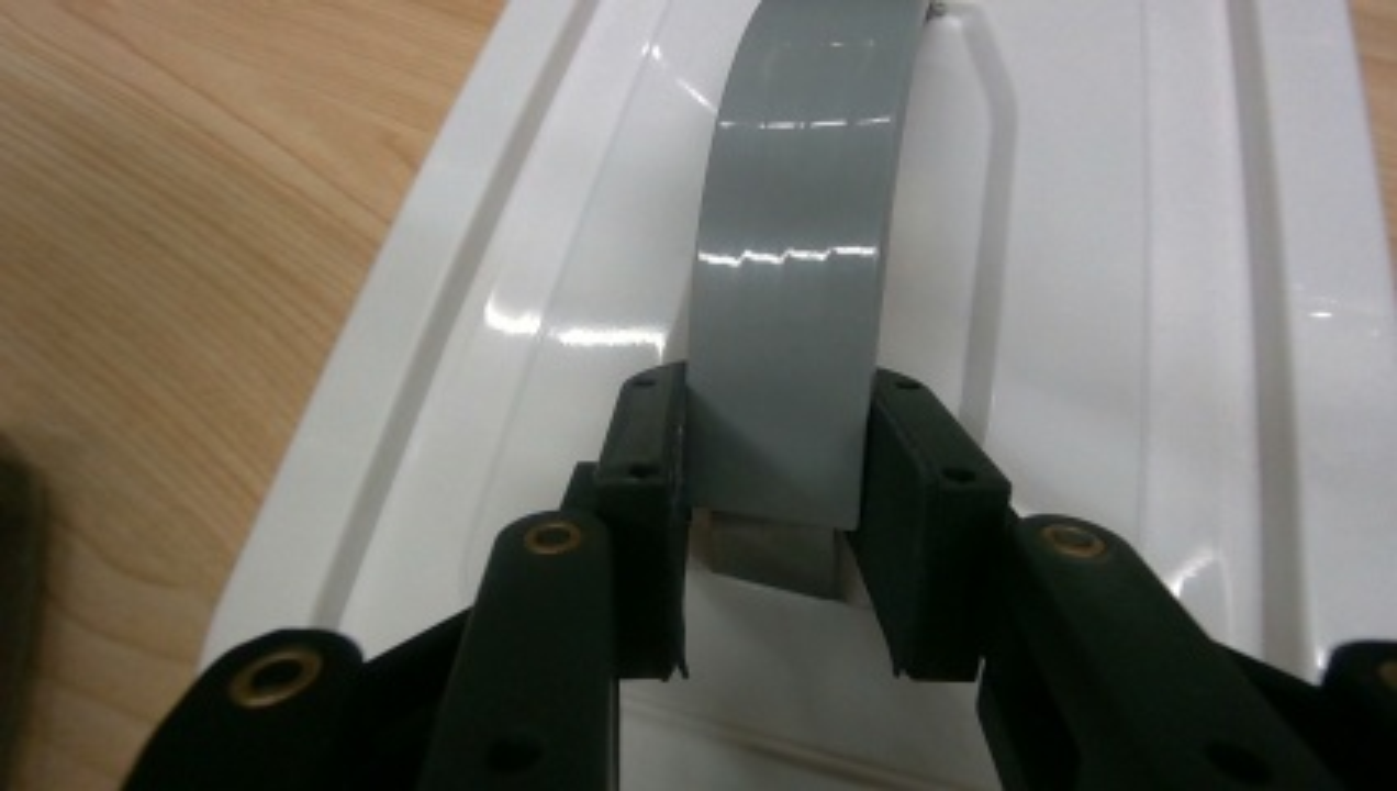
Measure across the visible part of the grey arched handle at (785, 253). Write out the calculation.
True span: about 2.2 cm
Endpoints: (695, 242), (885, 266)
Span in pixels = sqrt((885 - 695)^2 + (266 - 242)^2) = 192 px
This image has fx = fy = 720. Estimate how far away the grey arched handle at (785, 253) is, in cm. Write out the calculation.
Distance = focal length * true span / span in pixels = 720 * 2.2 / 192 = 8.3 cm
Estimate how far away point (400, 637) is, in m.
0.113
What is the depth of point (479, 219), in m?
0.140
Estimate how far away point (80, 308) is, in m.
0.149
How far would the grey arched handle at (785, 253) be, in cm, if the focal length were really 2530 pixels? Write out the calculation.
Distance = focal length * true span / span in pixels = 2530 * 2.2 / 192 = 29.0 cm
